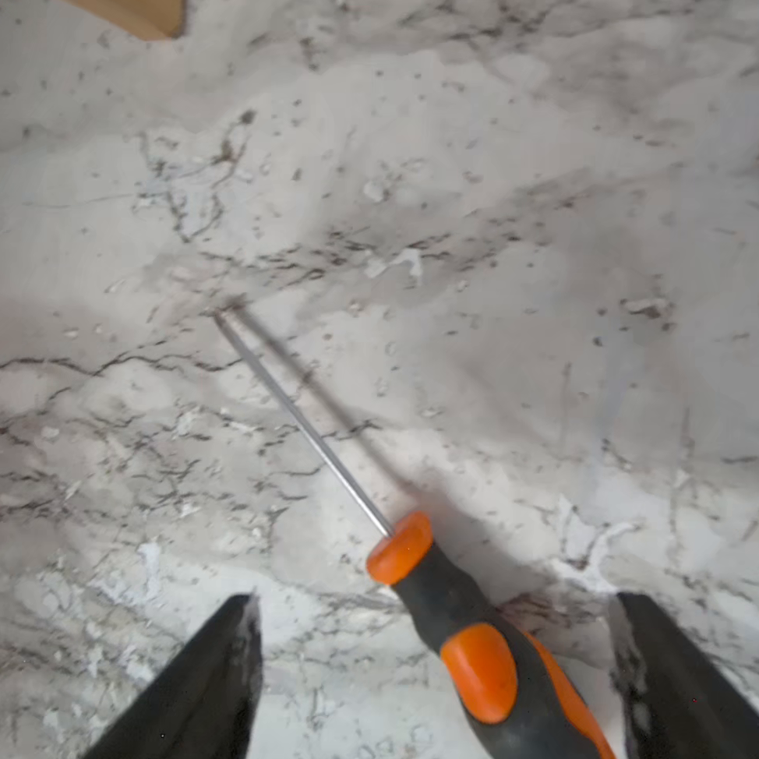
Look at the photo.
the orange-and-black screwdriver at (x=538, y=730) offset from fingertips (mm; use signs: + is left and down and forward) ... [-26, +40, +6]
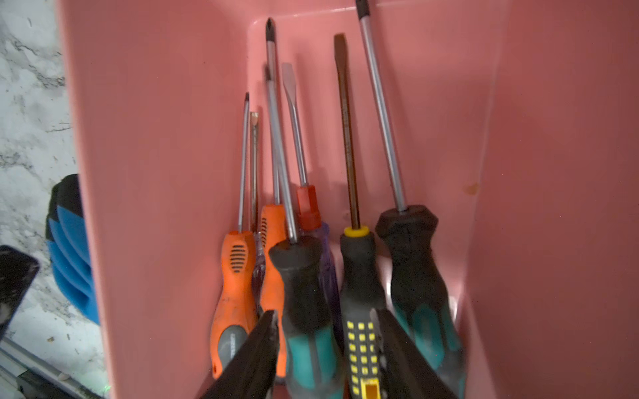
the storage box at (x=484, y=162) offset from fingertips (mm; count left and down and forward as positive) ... [-80, -54, +43]
